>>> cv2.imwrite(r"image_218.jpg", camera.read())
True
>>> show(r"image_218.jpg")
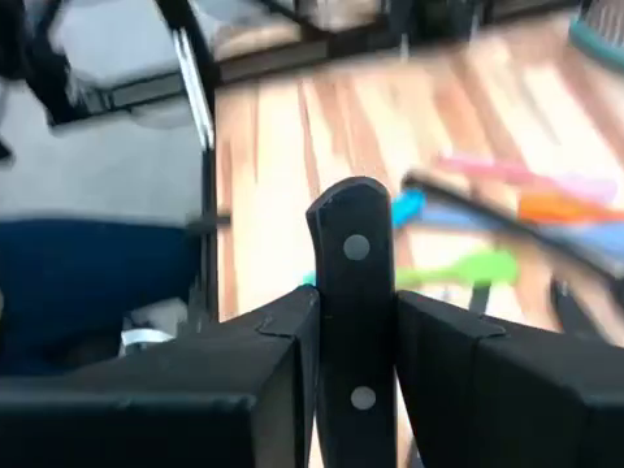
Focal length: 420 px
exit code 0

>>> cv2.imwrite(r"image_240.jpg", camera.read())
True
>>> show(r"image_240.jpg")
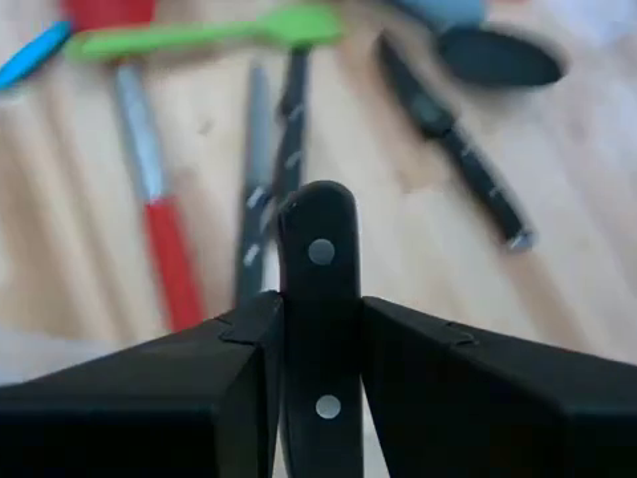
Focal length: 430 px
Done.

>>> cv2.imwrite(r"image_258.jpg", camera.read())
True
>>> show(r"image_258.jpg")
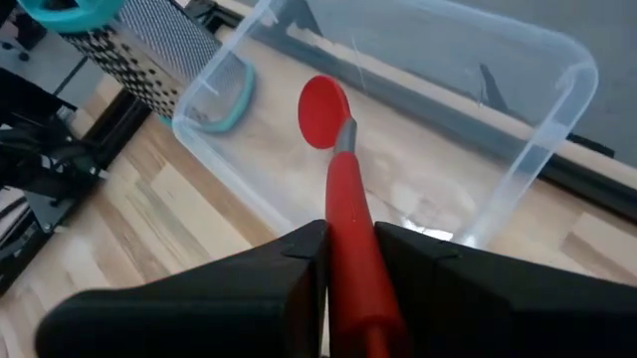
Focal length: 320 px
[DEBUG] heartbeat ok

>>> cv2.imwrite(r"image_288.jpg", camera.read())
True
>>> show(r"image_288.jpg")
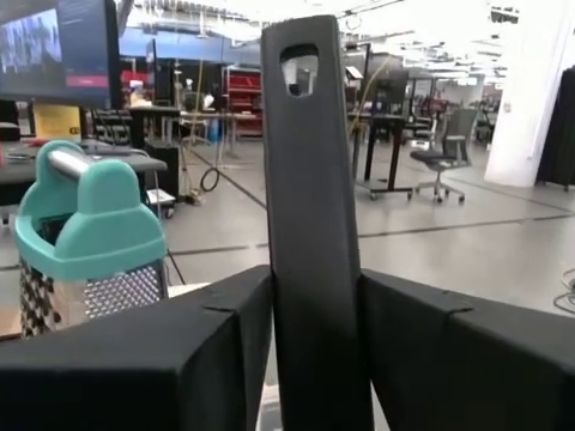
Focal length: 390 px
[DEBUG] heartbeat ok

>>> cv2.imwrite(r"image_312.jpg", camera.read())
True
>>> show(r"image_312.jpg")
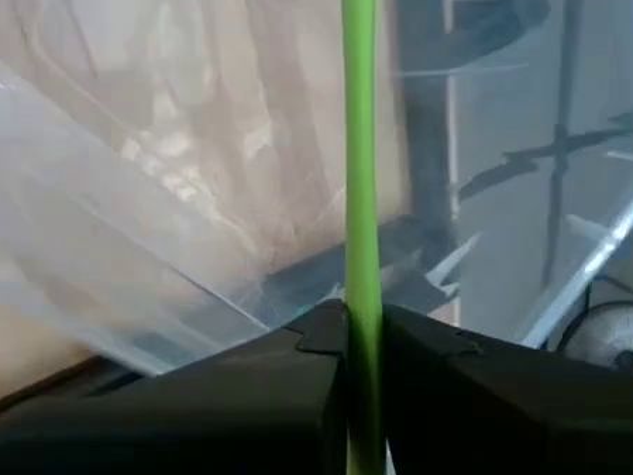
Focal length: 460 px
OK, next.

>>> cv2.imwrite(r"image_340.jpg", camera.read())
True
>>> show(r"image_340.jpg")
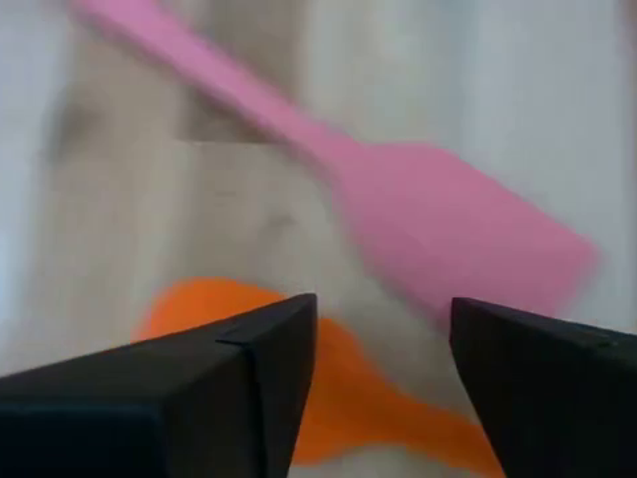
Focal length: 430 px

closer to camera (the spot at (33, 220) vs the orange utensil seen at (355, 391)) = the orange utensil seen at (355, 391)
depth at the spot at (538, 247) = 4.4 inches
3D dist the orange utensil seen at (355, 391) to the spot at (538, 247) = 2.4 inches
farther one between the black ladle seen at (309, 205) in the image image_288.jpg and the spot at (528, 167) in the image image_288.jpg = the spot at (528, 167) in the image image_288.jpg
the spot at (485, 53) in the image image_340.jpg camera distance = 5.1 inches
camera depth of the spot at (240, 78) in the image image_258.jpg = 17.4 inches
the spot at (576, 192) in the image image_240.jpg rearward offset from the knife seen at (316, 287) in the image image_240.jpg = 11.2 inches
